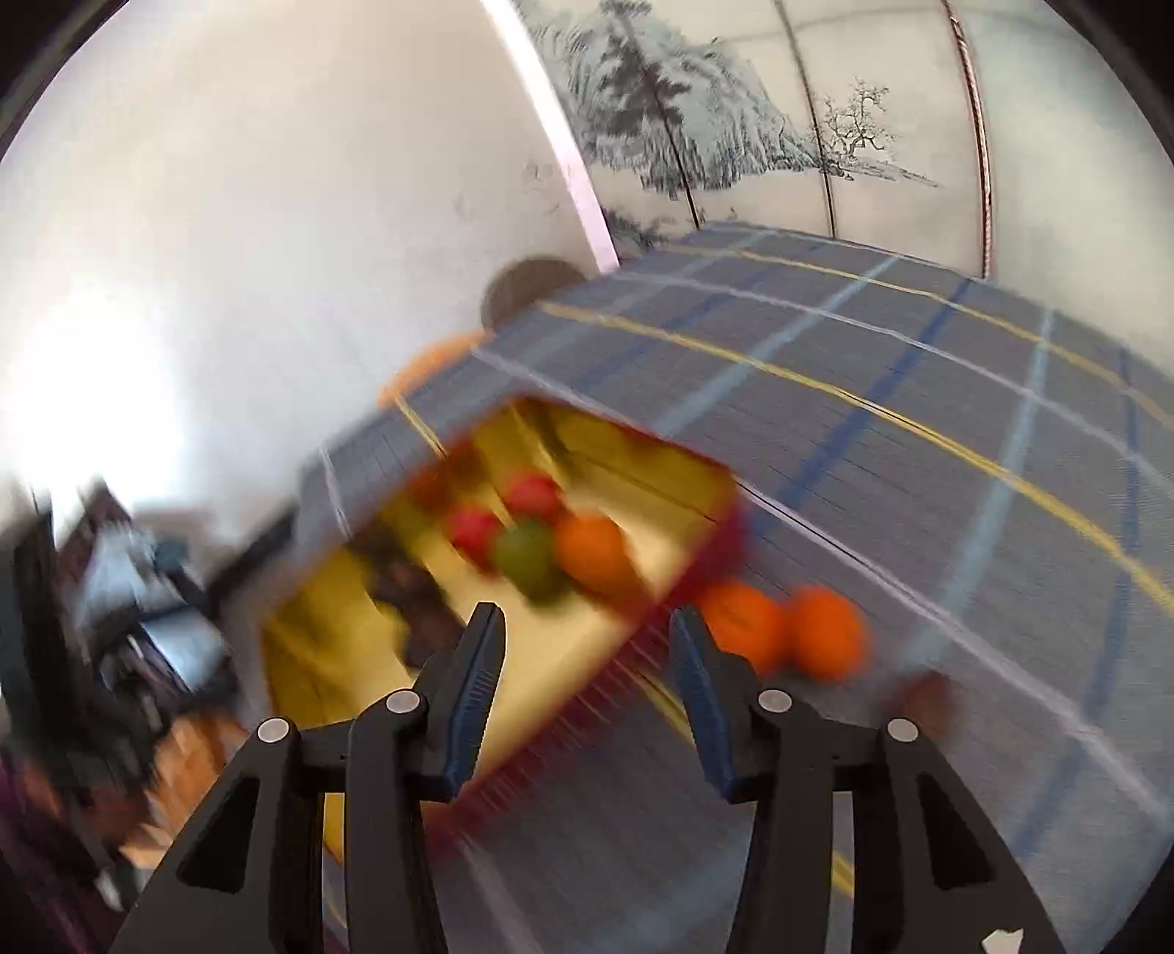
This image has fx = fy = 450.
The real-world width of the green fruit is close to 2.9 centimetres.
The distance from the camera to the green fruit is 22.3 centimetres.
